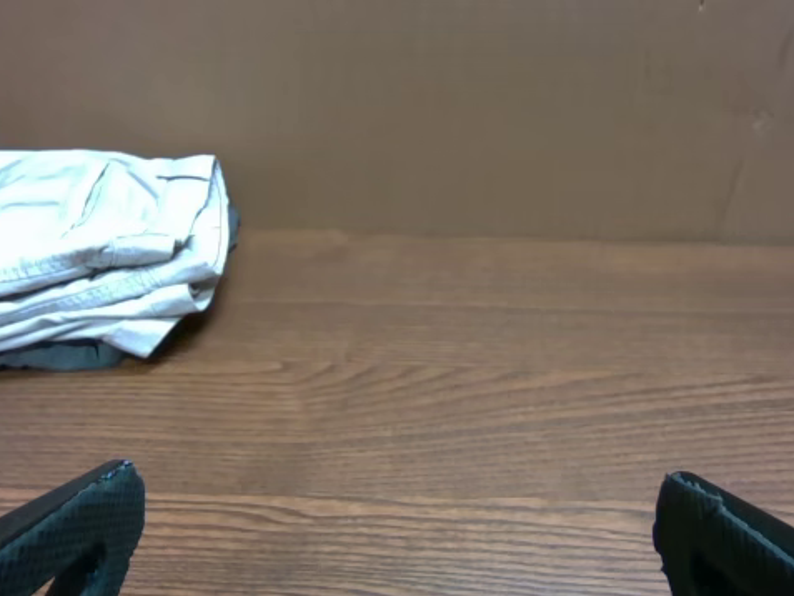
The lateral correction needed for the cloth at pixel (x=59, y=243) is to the left.
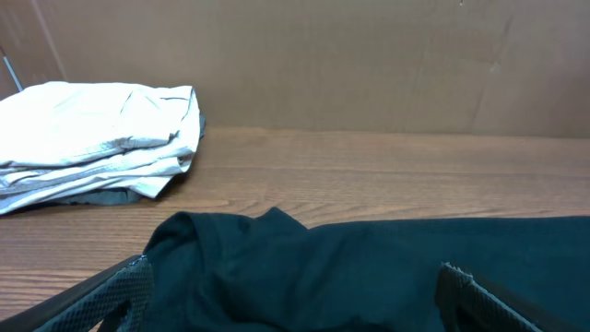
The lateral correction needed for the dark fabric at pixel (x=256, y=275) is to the left.
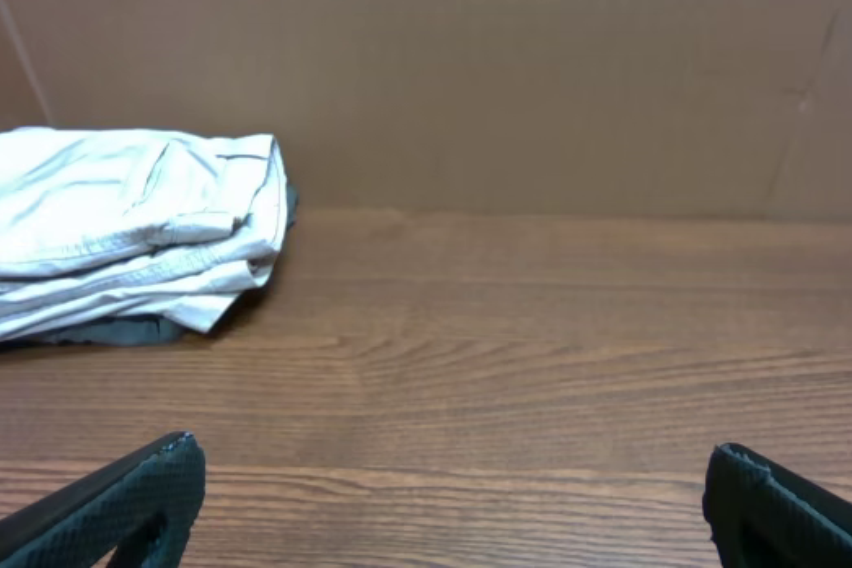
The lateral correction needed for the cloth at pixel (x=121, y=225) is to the left.
